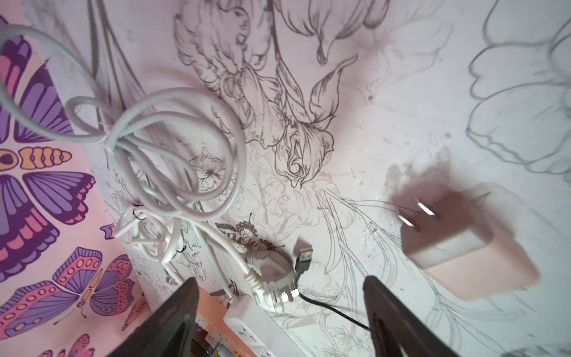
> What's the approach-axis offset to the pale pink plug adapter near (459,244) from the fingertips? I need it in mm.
17 millimeters
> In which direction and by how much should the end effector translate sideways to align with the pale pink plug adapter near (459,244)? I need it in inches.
3.7 inches to the right
